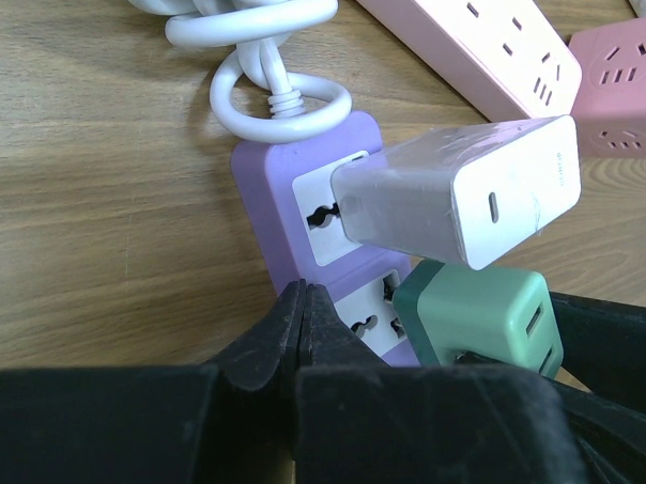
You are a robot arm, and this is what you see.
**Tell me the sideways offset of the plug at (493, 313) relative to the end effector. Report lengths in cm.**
5.5 cm right

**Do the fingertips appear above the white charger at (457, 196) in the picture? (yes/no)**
no

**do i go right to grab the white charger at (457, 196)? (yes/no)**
yes

